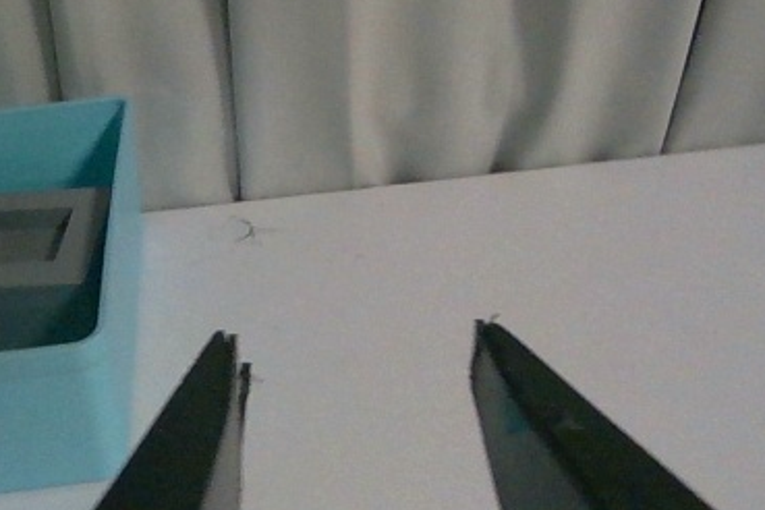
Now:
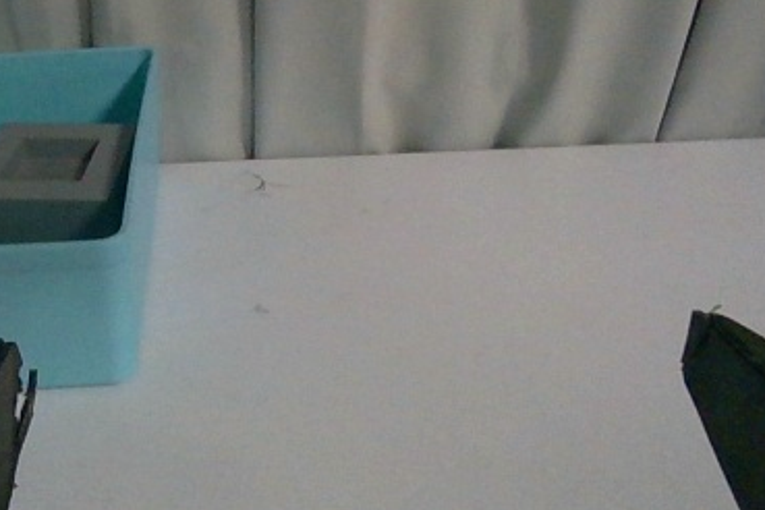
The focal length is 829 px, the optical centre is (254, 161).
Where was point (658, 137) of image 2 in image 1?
[663, 150]
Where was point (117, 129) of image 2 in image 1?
[90, 195]
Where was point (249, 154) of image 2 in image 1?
[236, 196]
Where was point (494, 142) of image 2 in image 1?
[492, 165]
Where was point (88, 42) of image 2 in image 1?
[54, 88]
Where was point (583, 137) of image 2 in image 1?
[585, 155]
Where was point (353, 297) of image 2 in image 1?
[355, 357]
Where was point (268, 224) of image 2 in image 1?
[260, 277]
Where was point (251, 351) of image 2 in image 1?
[250, 428]
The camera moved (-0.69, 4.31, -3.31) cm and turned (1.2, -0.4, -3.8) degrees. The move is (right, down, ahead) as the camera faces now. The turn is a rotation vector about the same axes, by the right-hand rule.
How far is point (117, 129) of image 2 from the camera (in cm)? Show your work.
In image 1: (90, 195)
Lens distortion: small
Corrected for the turn = (90, 195) rotated by (-1.2, 0.4, 3.8) degrees = (93, 202)
Disparity in y = 202 − 129 = 73 px
Pixels from centre = 202 − 161 = 41 px
Depth = (focal length × move down − pixels from centre × move ahead) ÷ disparity = (829 × 4.31 − 41 × (-3.31)) ÷ 73 = (3572.99 − (-135.71)) ÷ 73 = 3708.7 ÷ 73 = 50.8 cm
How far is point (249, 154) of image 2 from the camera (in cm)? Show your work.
In image 1: (236, 196)
Lens distortion: small
Corrected for the turn = (236, 196) rotated by (-1.2, 0.4, 3.8) degrees = (239, 212)
Disparity in y = 212 − 154 = 58 px
Pixels from centre = 212 − 161 = 51 px
Depth = (focal length × move down − pixels from centre × move ahead) ÷ disparity = (829 × 4.31 − 51 × (-3.31)) ÷ 58 = (3572.99 − (-168.81)) ÷ 58 = 3741.8 ÷ 58 = 64.5 cm
